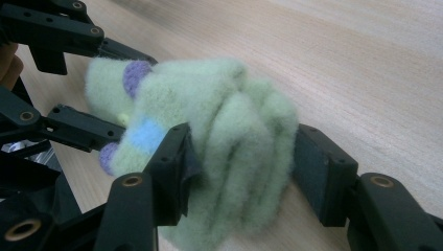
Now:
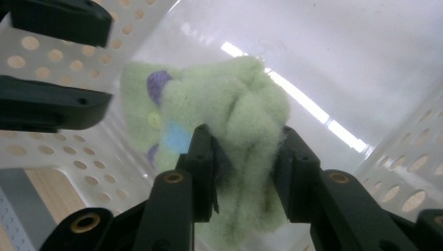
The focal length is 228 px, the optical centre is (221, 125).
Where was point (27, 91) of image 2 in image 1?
moved
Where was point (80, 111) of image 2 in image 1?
moved
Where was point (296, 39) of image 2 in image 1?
out of view
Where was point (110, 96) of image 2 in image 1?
moved
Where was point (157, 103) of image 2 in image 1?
moved
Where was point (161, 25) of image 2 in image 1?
out of view
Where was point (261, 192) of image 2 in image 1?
moved
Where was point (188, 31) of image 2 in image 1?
out of view
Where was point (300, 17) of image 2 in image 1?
out of view
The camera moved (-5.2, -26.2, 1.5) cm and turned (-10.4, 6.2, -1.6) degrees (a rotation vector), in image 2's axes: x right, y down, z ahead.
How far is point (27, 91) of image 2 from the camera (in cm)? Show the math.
Match in image 1: it moved, so can't triangulate
Depth ≈ 8.4 cm
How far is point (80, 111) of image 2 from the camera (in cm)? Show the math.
Match in image 1: it moved, so can't triangulate
Depth ≈ 9.4 cm
